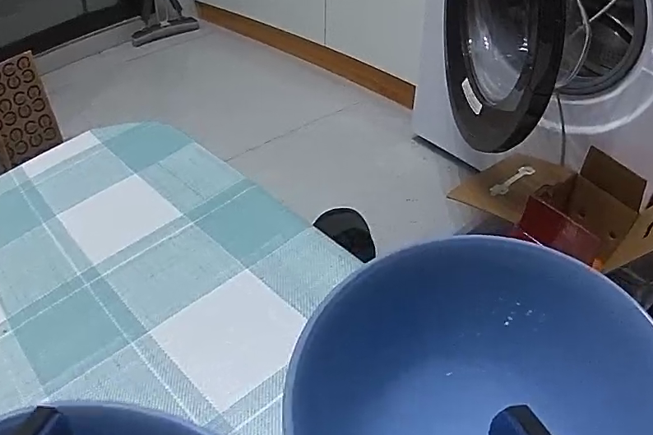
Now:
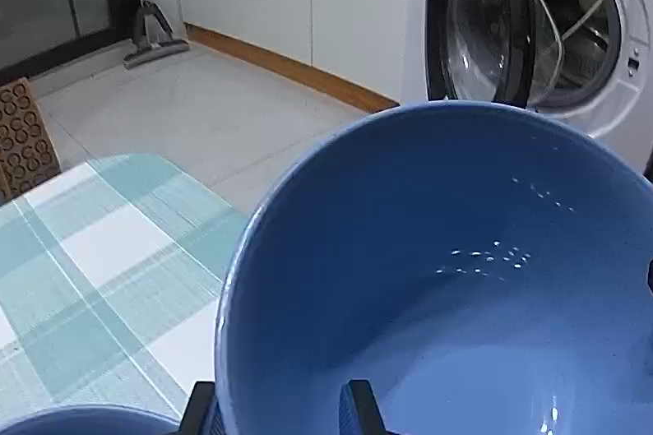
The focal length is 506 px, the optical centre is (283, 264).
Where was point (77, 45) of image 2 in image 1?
[85, 22]
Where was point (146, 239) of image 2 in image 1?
[153, 213]
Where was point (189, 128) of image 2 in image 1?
[198, 106]
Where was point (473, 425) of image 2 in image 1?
hidden
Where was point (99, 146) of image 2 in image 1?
[104, 119]
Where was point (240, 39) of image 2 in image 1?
[251, 17]
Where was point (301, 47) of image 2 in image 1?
[314, 26]
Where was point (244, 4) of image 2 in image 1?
out of view
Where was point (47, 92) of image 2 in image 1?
[52, 68]
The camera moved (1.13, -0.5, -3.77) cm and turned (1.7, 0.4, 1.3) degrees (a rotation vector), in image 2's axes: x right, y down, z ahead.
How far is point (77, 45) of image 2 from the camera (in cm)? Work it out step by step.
Match in image 1: (85, 22)
Lens distortion: too large to triangulate
Depth by eye ≈ 171.4 cm
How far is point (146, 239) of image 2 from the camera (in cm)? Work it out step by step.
Match in image 1: (153, 213)
Lens distortion: small
Without the rotation = (153, 213) rotated by (-1.7, -0.4, -1.3) degrees = (149, 231)
Parallax in y = 231 − 239 = -8 px, too small to triangulate
Depth by eye ≈ 41.2 cm
